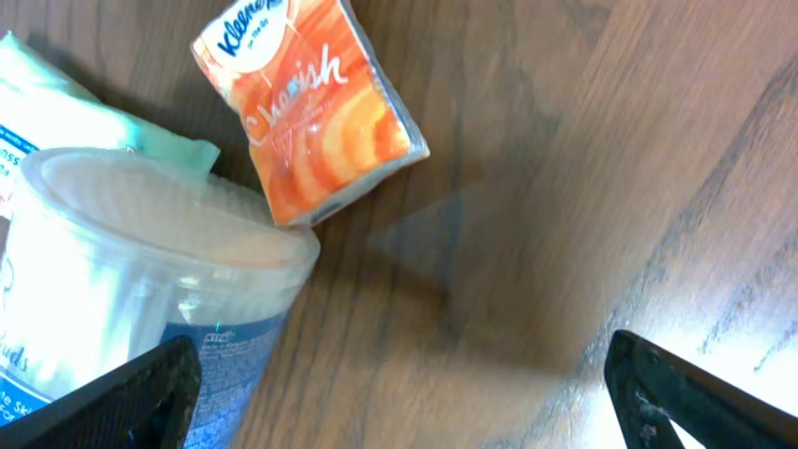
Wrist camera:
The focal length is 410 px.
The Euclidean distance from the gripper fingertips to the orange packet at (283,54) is 3.8in.
